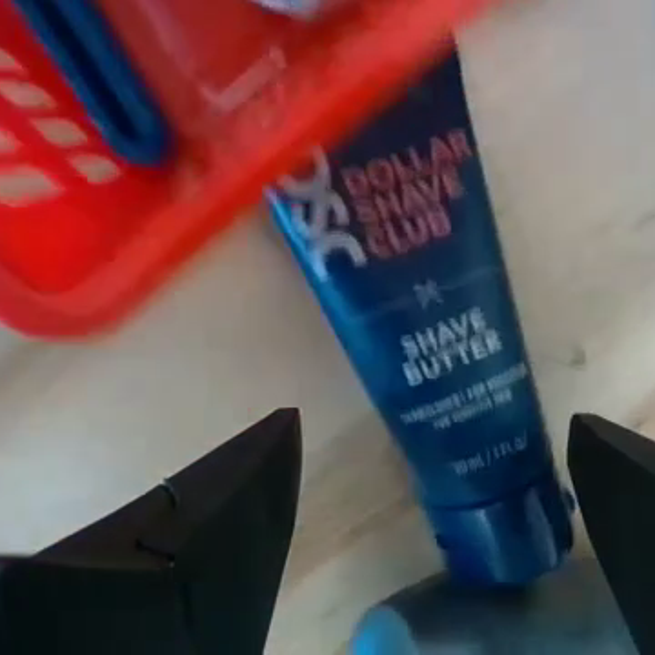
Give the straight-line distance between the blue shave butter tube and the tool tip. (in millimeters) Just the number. 17
